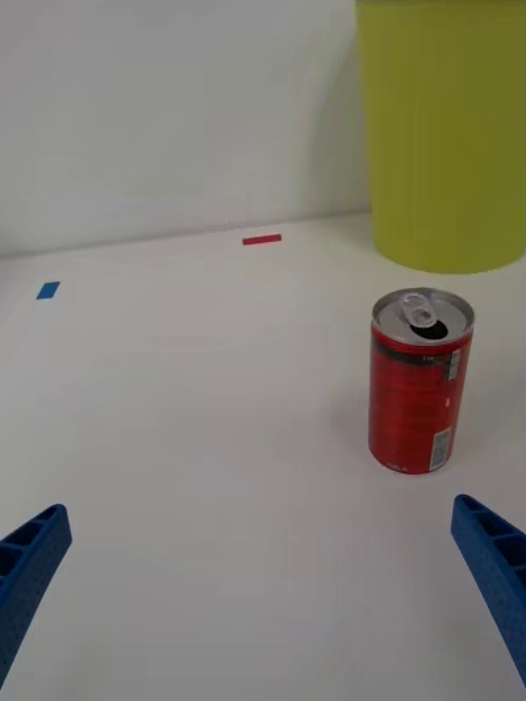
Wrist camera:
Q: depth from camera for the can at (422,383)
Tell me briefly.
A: Relative to the camera, the can at (422,383) sits at a depth of 265mm.
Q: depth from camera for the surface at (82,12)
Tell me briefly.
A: Relative to the camera, the surface at (82,12) sits at a depth of 502mm.
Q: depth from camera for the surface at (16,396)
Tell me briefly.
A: Relative to the camera, the surface at (16,396) sits at a depth of 416mm.
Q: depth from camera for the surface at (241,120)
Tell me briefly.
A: Relative to the camera, the surface at (241,120) sits at a depth of 566mm.
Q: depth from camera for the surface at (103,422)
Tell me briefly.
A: Relative to the camera, the surface at (103,422) sits at a depth of 377mm.
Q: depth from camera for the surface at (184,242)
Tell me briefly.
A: Relative to the camera, the surface at (184,242) sits at a depth of 622mm.
